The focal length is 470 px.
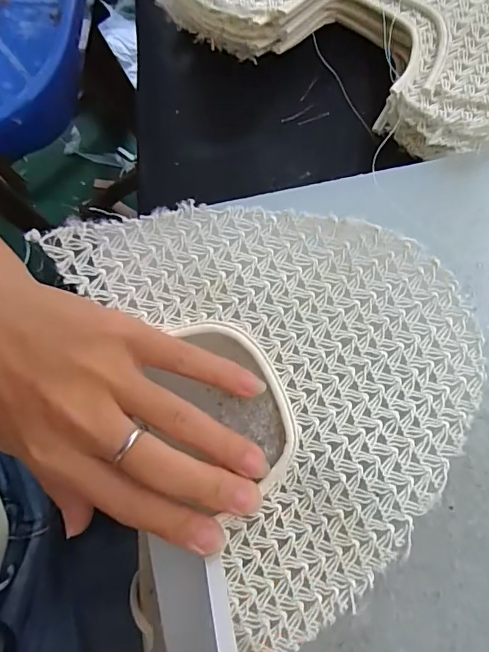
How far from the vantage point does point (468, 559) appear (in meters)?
0.20

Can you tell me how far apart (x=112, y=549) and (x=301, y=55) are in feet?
1.30

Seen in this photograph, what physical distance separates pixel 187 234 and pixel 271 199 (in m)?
0.05

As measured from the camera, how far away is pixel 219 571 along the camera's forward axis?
0.690 ft

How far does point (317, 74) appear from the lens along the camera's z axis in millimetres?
308

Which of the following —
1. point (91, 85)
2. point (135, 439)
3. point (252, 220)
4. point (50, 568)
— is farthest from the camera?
point (91, 85)

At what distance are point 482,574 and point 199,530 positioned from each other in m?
0.13

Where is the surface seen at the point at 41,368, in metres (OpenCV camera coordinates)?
(-0.075, 0.016, 0.195)

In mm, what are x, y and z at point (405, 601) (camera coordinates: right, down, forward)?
(75, 124, 204)

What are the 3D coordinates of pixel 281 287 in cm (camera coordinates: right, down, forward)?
(2.1, -1.9, 22.3)

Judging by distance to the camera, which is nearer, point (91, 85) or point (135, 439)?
point (135, 439)

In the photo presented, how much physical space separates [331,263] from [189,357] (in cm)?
7.9

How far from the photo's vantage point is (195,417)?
203 millimetres

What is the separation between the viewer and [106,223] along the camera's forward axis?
0.23m

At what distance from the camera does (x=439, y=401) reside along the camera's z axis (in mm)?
200

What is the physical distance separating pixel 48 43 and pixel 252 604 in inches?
26.37

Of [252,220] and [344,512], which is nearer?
[344,512]

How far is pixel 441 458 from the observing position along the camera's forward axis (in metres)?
0.19

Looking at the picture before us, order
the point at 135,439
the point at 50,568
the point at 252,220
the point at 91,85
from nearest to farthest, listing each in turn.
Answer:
1. the point at 135,439
2. the point at 252,220
3. the point at 50,568
4. the point at 91,85

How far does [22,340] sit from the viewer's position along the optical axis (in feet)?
0.65

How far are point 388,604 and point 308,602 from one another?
0.123 feet

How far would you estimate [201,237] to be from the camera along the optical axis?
0.23 meters
